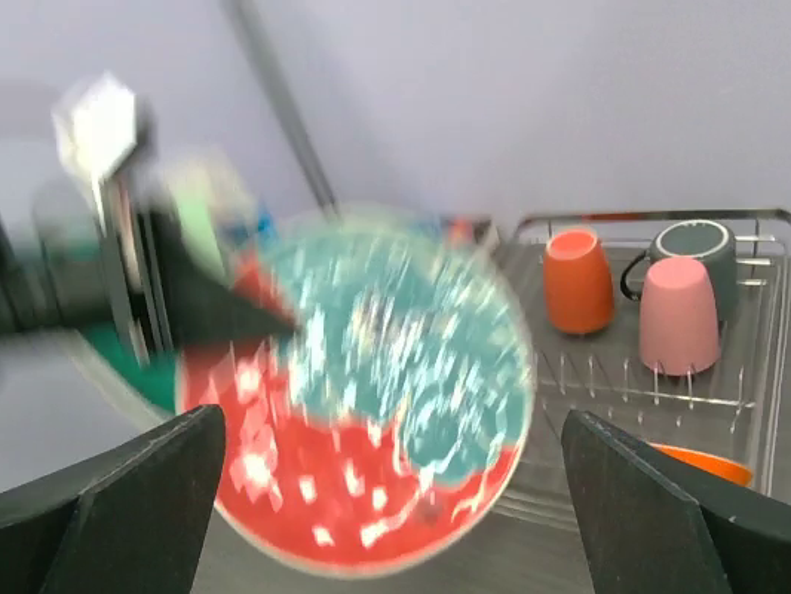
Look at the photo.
- Is the pixel column number of the pink cup lower than that of the image's centre column?
- no
- With the least rotation, the arm should get the dark grey mug off the edge of the image. Should the camera yaw left or right?
- left
- Drag the dark grey mug horizontally toward the nearest side edge of the frame. Which of its sides is at the back, left or right?
- left
